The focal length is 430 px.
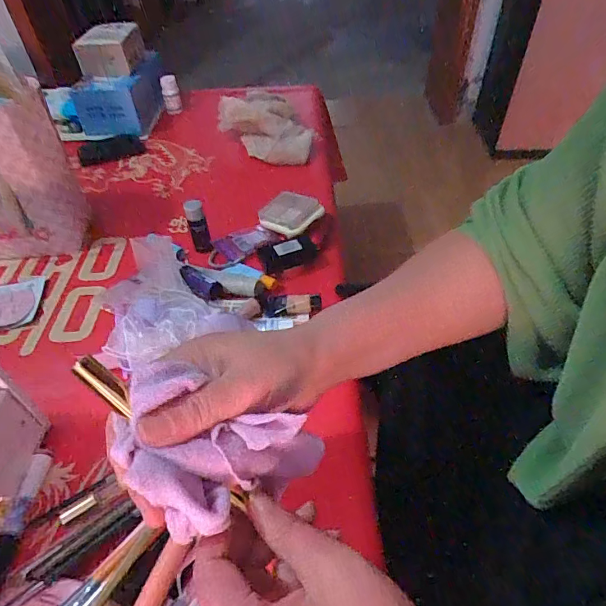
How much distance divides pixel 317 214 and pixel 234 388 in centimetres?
35.8

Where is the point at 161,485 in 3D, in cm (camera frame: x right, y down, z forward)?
(-6.5, 8.4, 20.0)

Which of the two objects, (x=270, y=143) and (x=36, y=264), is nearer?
(x=36, y=264)

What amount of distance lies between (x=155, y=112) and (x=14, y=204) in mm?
432

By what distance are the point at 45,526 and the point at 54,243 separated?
0.346 m

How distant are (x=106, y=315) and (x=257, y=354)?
0.996ft

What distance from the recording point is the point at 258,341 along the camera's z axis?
26.8 cm

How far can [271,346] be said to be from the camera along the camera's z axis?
0.265 meters

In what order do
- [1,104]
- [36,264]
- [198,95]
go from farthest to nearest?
[198,95] → [36,264] → [1,104]

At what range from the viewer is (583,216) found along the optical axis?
0.916 feet

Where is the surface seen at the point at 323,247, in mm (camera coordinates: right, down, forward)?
(26, -72, 556)

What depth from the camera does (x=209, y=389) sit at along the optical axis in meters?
0.230

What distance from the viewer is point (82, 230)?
1.841 ft

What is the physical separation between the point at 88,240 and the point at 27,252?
3.01 inches

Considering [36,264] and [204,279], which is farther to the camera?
[36,264]

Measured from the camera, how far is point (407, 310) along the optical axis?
0.304 m

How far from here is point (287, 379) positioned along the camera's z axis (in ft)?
0.801

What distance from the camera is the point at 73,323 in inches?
19.17

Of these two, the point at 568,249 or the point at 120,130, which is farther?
the point at 120,130

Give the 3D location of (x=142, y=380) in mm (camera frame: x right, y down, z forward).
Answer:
(-82, 40, 221)

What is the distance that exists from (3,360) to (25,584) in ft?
0.748

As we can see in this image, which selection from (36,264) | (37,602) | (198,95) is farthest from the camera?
(198,95)

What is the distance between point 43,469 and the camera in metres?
0.366
